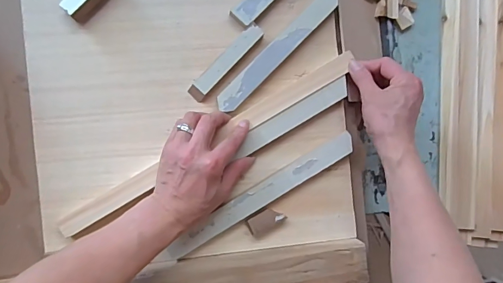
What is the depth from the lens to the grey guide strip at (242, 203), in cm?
53.7
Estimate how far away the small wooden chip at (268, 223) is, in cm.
54.1
